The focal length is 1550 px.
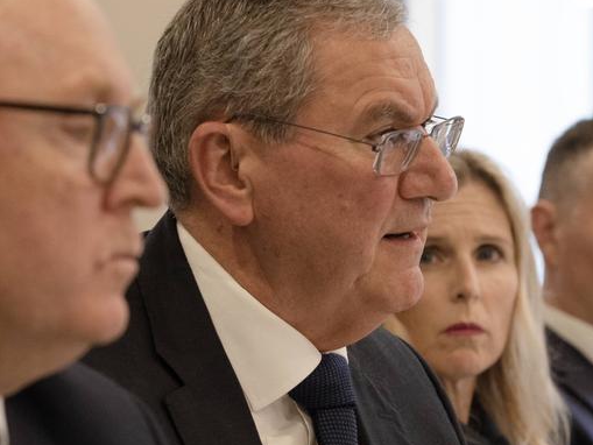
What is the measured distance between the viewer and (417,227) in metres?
2.05

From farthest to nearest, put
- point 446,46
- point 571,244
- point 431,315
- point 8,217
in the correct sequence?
point 446,46, point 571,244, point 431,315, point 8,217

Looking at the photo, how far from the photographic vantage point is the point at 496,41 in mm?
6102

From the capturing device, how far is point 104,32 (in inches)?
51.4

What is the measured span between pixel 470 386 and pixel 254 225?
0.97m

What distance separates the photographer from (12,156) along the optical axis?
3.97 feet

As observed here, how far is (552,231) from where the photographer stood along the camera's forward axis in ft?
11.5

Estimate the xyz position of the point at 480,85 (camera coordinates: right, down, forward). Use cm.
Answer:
(71, -53, 600)

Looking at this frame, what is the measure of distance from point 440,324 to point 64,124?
1587 millimetres

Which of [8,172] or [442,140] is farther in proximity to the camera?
[442,140]

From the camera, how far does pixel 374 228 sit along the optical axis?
6.50ft

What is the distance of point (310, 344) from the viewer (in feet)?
6.27

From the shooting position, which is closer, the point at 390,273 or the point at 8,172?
the point at 8,172

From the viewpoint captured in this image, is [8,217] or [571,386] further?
[571,386]

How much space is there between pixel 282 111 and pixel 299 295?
234mm

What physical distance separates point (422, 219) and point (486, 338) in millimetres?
723

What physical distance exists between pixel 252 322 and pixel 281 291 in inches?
3.4

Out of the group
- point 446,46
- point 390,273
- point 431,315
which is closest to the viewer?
point 390,273

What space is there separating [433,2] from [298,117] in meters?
4.03

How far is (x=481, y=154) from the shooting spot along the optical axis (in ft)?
9.68

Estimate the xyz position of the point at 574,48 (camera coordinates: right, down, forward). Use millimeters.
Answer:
(1074, -673, 5951)

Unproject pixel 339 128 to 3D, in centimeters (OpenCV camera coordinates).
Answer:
(5, -12, 197)

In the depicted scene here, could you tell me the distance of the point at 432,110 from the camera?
2060 millimetres
